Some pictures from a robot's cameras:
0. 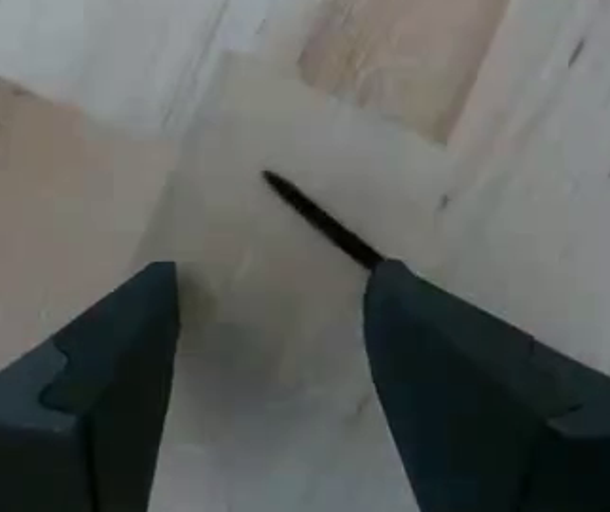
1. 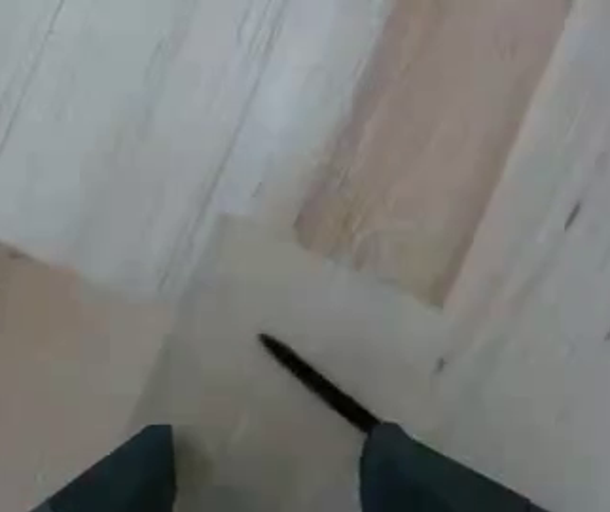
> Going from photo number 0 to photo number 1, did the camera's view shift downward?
no
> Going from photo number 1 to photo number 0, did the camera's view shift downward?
yes
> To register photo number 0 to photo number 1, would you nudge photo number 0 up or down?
down
